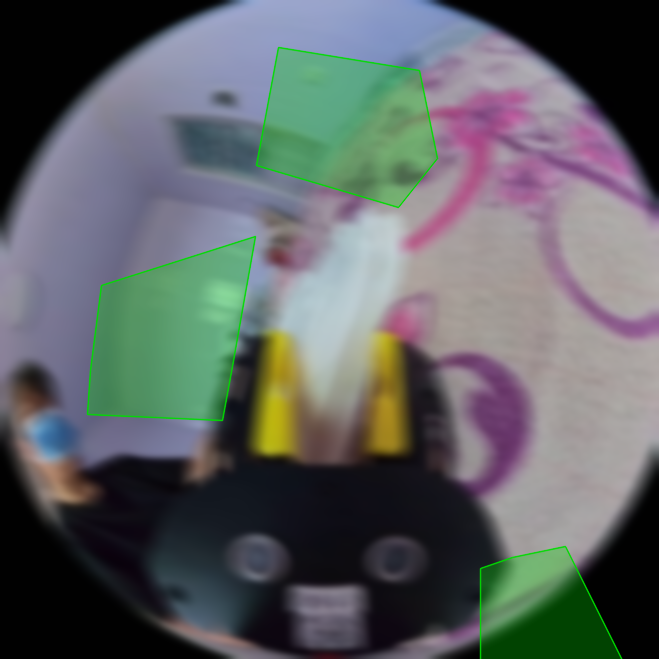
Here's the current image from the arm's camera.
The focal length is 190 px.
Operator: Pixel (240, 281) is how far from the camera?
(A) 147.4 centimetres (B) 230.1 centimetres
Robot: (B) 230.1 centimetres
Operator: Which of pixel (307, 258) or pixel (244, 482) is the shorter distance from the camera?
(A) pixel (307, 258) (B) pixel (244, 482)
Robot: (B) pixel (244, 482)
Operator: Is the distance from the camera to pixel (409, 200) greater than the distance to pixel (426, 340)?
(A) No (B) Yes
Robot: (B) Yes
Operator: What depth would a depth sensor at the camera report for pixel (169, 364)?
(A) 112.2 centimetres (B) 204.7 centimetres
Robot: (B) 204.7 centimetres
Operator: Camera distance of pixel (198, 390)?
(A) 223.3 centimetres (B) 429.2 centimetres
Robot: (A) 223.3 centimetres
